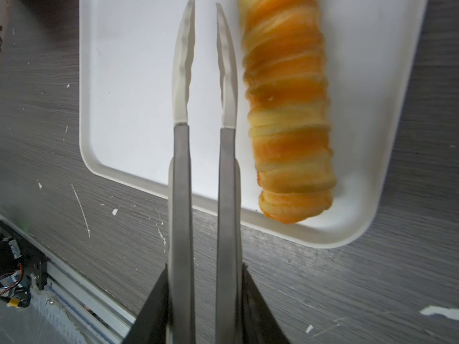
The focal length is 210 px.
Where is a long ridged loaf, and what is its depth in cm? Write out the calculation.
Pixel: (286, 98)
Opposite edges: (246, 97), (327, 89)
Size in the image = √((327 − 246)² + (97 − 89)²) = 81 px
Physical size ≈ 4.8 cm
Distance from the camera = focal length × physical size ÷ size in the image = 210 × 4.8 ÷ 81 = 12.4 cm
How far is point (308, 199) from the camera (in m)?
0.123
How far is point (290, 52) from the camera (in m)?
0.123
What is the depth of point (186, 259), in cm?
7.0
